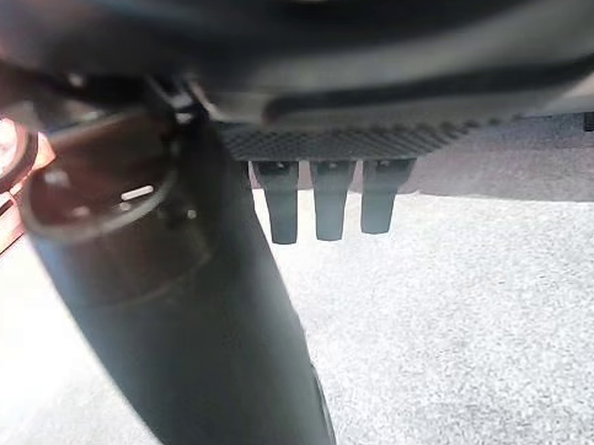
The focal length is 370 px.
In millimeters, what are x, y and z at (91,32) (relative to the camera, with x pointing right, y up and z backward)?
(-26, 24, -50)

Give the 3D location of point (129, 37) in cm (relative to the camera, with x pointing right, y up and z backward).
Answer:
(-2.1, 2.3, -5.0)

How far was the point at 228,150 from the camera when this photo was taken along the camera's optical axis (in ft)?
0.227

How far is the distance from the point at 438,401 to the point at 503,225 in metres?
0.281

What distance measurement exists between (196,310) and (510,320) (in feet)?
1.572

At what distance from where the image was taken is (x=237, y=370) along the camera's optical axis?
0.075m

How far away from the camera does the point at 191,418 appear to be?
0.250ft

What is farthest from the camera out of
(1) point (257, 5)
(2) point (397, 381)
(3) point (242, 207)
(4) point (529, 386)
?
(2) point (397, 381)

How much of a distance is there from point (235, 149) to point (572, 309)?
0.482m

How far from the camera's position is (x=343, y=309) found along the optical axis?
61.3 centimetres

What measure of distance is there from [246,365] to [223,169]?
1.59 inches

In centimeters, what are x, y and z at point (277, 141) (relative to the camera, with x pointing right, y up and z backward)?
(-0.4, 1.5, -7.2)

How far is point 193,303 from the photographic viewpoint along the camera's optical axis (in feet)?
0.220

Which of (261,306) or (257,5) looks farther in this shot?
(261,306)

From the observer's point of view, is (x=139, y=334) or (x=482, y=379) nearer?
(x=139, y=334)

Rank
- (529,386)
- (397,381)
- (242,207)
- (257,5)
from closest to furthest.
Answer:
(257,5) → (242,207) → (529,386) → (397,381)

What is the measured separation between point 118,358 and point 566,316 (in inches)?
19.19

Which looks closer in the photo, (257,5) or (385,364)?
(257,5)

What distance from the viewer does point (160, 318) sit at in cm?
6.6

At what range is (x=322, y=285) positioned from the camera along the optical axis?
68.9 centimetres

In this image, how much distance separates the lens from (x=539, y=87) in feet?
0.189

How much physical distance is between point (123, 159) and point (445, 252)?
583 millimetres

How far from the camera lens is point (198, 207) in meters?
0.063
